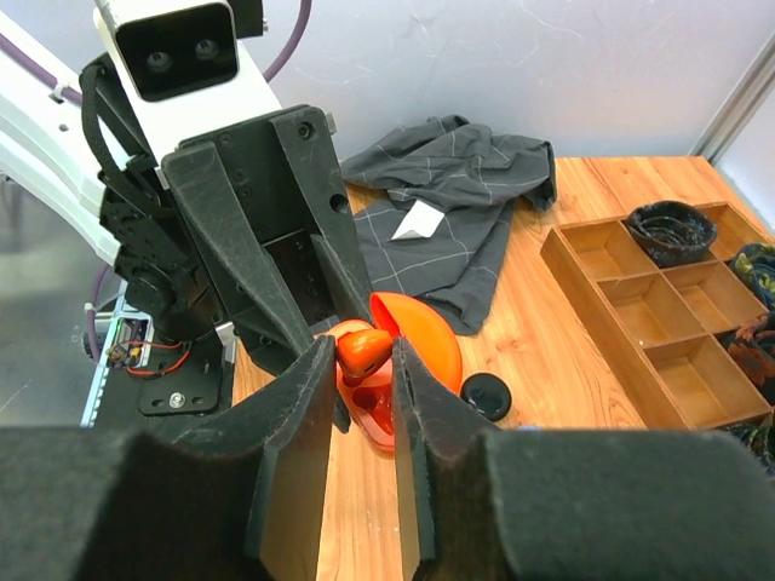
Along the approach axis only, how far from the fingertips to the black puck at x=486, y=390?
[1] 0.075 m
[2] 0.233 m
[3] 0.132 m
[3]
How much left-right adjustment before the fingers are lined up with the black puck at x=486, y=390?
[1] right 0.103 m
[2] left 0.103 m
[1]
